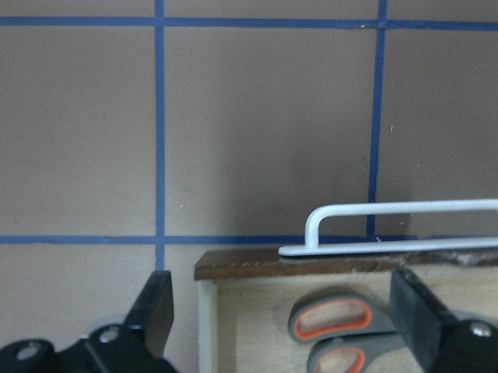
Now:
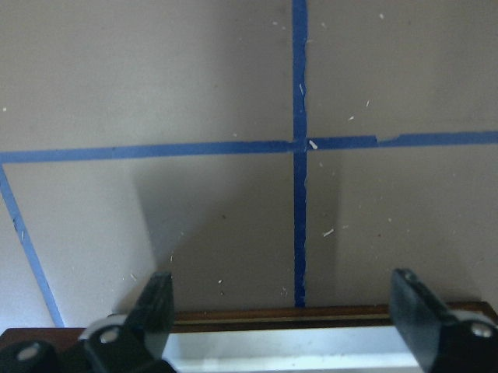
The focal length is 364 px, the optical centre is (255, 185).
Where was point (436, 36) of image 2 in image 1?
[448, 178]
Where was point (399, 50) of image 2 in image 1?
[428, 185]
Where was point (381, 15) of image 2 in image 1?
[418, 166]
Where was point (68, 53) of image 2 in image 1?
[233, 175]
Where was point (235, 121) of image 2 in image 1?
[330, 222]
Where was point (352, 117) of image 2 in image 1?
[402, 223]
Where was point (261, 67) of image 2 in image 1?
[349, 190]
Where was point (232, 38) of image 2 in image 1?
[334, 173]
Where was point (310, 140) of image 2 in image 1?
[377, 236]
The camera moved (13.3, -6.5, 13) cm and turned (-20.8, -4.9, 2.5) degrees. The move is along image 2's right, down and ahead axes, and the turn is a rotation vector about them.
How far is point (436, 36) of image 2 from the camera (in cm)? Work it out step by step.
In image 1: (448, 178)
Lens distortion: small
Corrected for the turn = (448, 178) rotated by (20.8, 4.9, -2.5) degrees = (505, 23)
Parallax in x = 505 - 436 = 69 px
Pixels from centre = 505 - 255 = 250 px
Depth = (focal length · move right - pixels from centre · move ahead) / parallax = (364 · 13.3 - 250 · 13) / 69 = (4841.2 - 3250) / 69 = 1591.2 / 69 = 23.1 cm
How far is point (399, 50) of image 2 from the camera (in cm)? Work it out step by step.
In image 1: (428, 185)
Lens distortion: small
Corrected for the turn = (428, 185) rotated by (20.8, 4.9, -2.5) degrees = (480, 34)
Parallax in x = 480 - 399 = 81 px
Pixels from centre = 480 - 255 = 225 px
Depth = (focal length · move right - pixels from centre · move ahead) / parallax = (364 · 13.3 - 225 · 13) / 81 = (4841.2 - 2925) / 81 = 1916.2 / 81 = 23.7 cm
